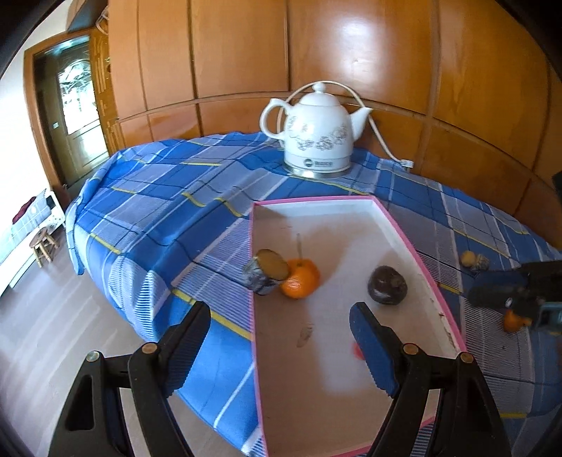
Need depth of the spot at pixel (302,389) from the camera. Report lengths in inches. Roughly 5.9 inches.
What's the camera's distance to the spot at pixel (279,122)? Report lengths in inches. Roughly 23.1 inches.
How far does the camera sit from the spot at pixel (457,182)? Report lengths in inches. Roughly 16.9 inches.
I'd like to know the distance between the spot at pixel (302,389) and the spot at pixel (279,122). Report lengths in inches. Roughly 25.9 inches.
Between the spot at pixel (216,77) and the spot at pixel (327,291), which is further from where the shot was taken? The spot at pixel (216,77).
For this image, determine the depth of the spot at pixel (347,84). Report lengths in inches. Roughly 16.6 inches.
